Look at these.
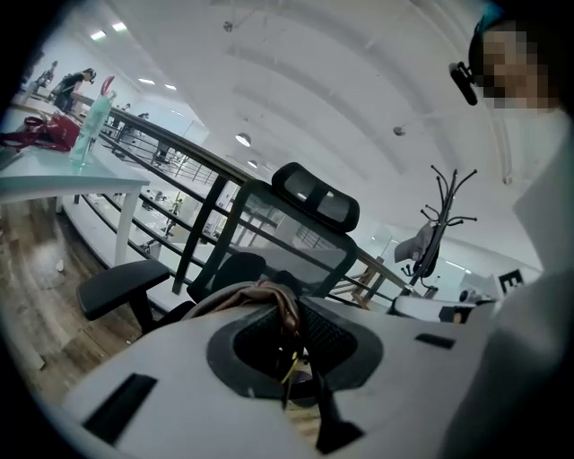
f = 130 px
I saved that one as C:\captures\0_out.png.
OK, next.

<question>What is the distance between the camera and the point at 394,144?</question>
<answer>2.11 m</answer>
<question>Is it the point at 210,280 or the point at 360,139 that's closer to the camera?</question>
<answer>The point at 210,280</answer>
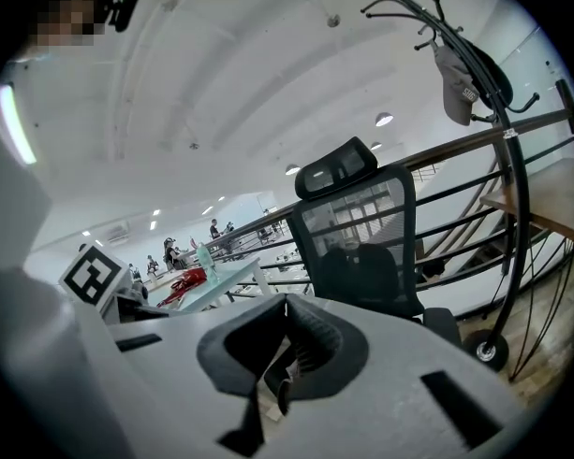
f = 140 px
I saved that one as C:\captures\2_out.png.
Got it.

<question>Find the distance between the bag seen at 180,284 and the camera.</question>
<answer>0.82 m</answer>
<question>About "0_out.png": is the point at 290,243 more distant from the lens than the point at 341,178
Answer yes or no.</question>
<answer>No</answer>
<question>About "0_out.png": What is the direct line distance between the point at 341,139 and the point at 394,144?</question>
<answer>1.34 m</answer>
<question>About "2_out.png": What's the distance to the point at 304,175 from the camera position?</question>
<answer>0.60 m</answer>
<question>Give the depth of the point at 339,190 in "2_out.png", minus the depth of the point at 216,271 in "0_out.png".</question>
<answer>0.10 m</answer>
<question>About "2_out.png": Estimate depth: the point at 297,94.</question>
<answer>2.47 m</answer>
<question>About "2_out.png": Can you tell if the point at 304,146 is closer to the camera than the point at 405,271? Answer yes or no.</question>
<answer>No</answer>
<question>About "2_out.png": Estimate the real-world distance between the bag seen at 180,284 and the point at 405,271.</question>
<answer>1.24 m</answer>
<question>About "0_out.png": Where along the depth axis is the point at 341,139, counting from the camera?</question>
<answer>2.98 m</answer>
